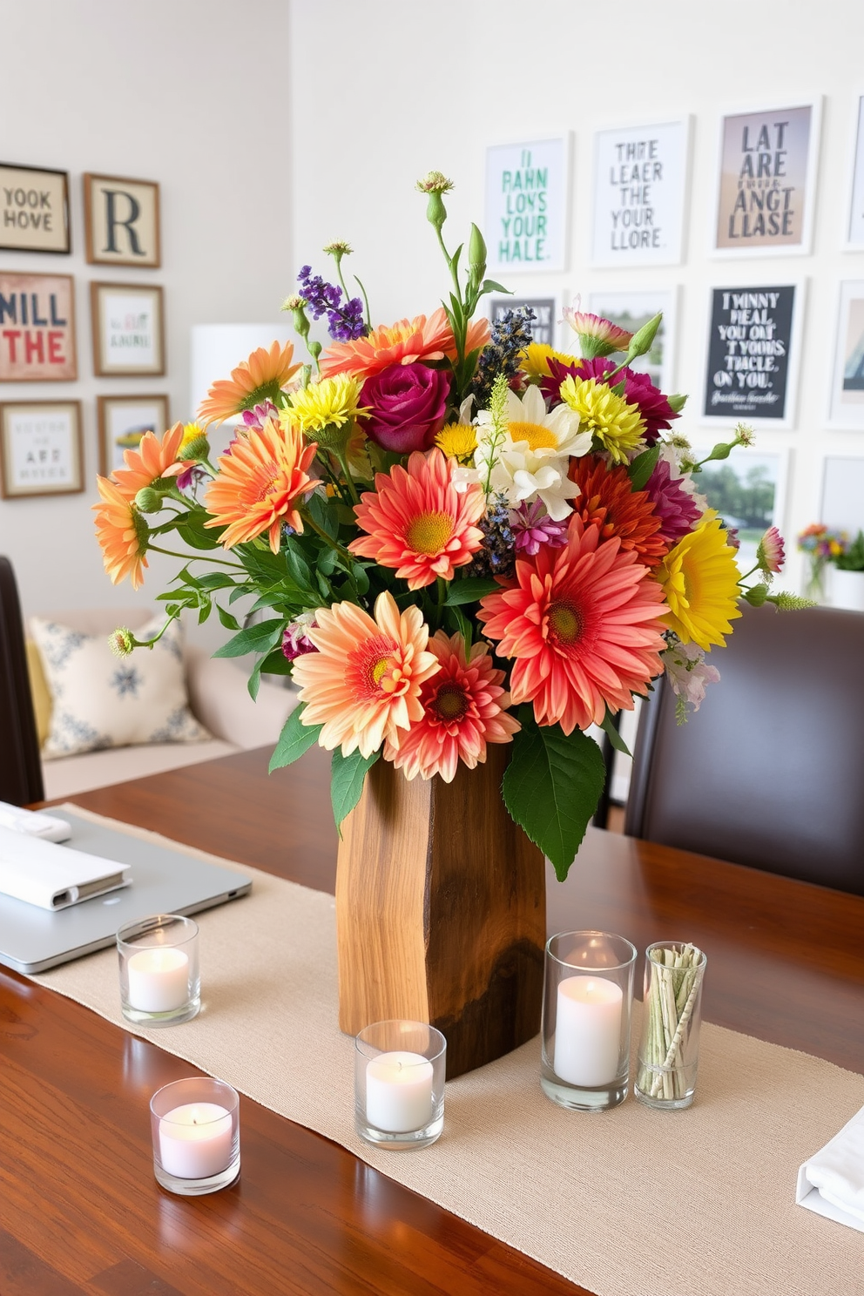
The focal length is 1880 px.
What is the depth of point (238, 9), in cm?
467.7
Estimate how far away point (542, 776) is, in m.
1.382
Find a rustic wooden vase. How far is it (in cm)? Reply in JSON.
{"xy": [442, 911], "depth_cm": 142.6}
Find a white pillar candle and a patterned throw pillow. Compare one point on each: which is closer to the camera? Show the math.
White pillar candle: pixel (587, 1030), depth: about 141.3 cm
Patterned throw pillow: pixel (114, 690), depth: about 368.8 cm
Comparison: 141.3 < 368.8
Closer to the camera: white pillar candle
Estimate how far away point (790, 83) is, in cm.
372.5
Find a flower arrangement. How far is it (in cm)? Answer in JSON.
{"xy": [448, 541], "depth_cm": 129.6}
